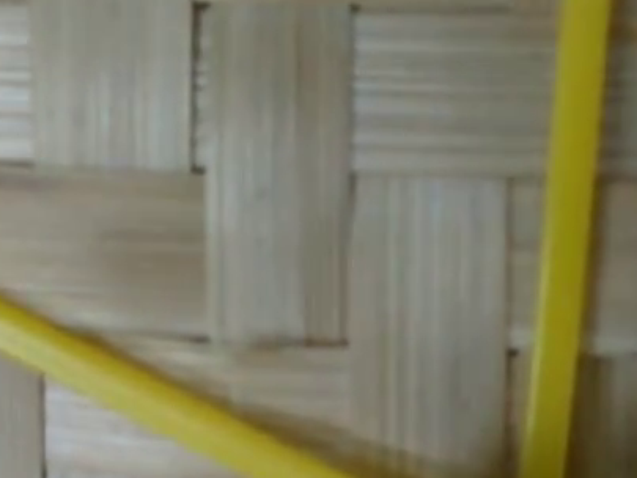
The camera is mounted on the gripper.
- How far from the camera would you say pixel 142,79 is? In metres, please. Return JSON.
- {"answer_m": 0.132}
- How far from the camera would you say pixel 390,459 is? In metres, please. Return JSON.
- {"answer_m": 0.134}
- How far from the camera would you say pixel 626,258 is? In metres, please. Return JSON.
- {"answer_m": 0.125}
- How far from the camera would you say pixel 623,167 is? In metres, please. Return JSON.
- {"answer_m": 0.124}
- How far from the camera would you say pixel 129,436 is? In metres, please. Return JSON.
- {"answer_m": 0.139}
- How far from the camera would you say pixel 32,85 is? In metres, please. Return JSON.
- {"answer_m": 0.135}
